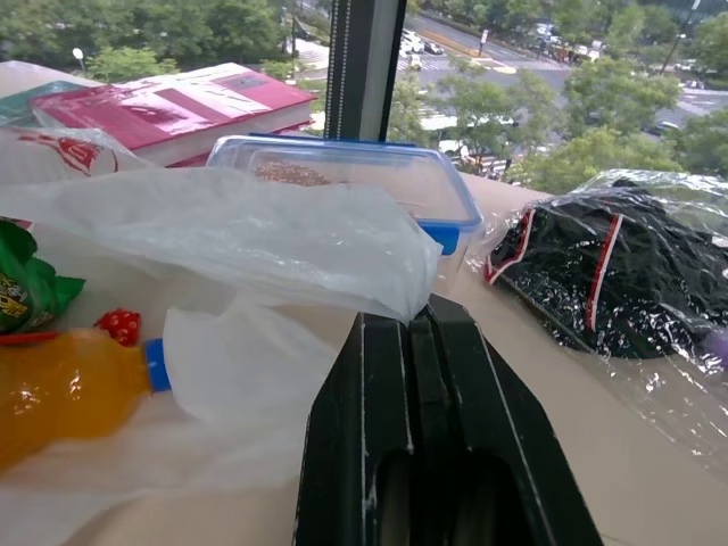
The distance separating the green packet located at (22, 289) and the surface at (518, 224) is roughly 12.3in.
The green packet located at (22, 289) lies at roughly 8.6in from the camera.
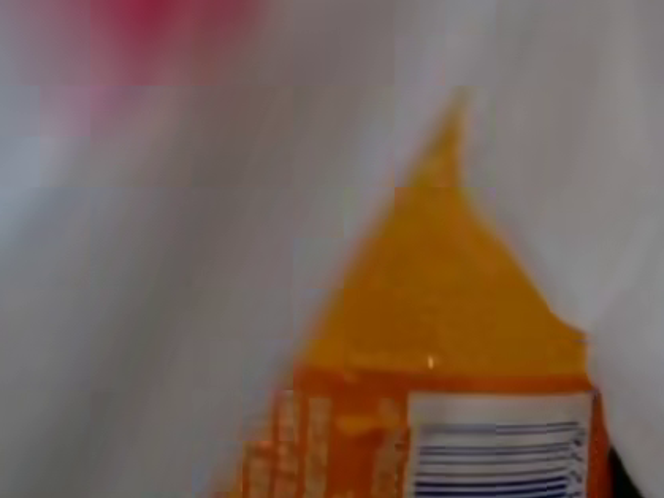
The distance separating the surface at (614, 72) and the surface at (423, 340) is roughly 2.5in.
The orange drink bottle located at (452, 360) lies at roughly 2.7in from the camera.
